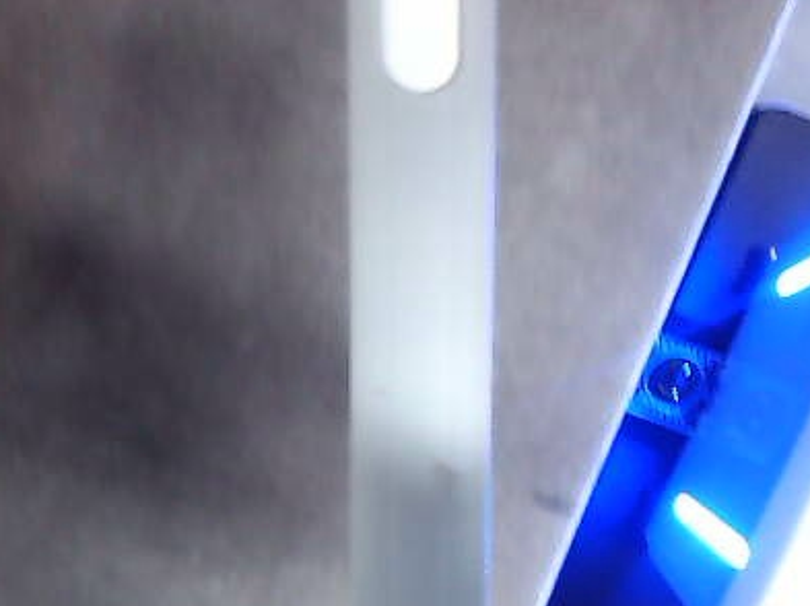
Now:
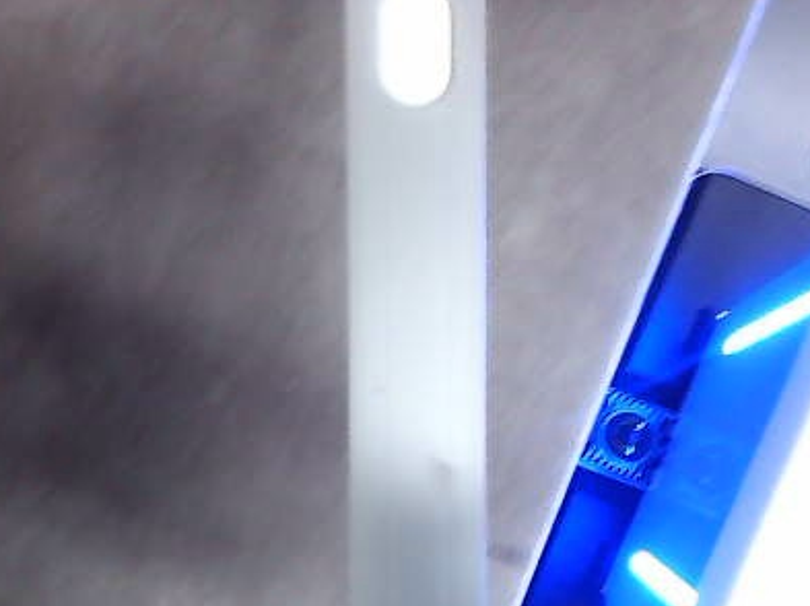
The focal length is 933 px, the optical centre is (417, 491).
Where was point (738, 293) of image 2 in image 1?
[791, 230]
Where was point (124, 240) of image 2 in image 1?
[151, 180]
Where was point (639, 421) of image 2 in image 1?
[687, 366]
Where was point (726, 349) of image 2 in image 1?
[777, 291]
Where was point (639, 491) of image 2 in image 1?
[683, 436]
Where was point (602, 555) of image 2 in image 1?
[645, 501]
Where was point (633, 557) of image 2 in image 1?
[679, 504]
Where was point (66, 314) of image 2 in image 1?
[94, 258]
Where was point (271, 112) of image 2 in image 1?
[301, 43]
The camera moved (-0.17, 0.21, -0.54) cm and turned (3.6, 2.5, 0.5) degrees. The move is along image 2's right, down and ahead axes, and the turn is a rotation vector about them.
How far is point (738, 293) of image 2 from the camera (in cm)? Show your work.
Same point in image 1: (791, 230)
Lens distortion: small
Corrected for the turn = (791, 230) rotated by (-3.6, -2.5, -0.5) degrees = (737, 293)
Parallax in x = 737 - 738 = -1 px, too small to triangulate
Depth ≈ 86.1 cm
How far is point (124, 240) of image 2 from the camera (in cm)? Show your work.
Same point in image 1: (151, 180)
Lens distortion: small
Corrected for the turn = (151, 180) rotated by (-3.6, -2.5, -0.5) degrees = (109, 243)
Parallax in x = 109 - 124 = -15 px
Pixels from centre = 109 - 417 = -308 px
Depth = (focal length × move right - pixels from centre × move ahead) / parallax = (933 × (-0.17) - (-308) × (-0.54)) / (-15) = (-158.61 - 166.32) / (-15) = -324.93 / (-15) = 21.7 cm
